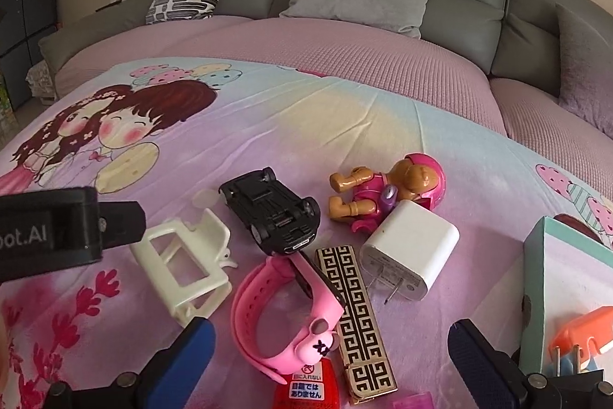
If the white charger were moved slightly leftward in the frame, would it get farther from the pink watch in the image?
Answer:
no
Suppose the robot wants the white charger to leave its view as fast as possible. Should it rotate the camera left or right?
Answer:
left
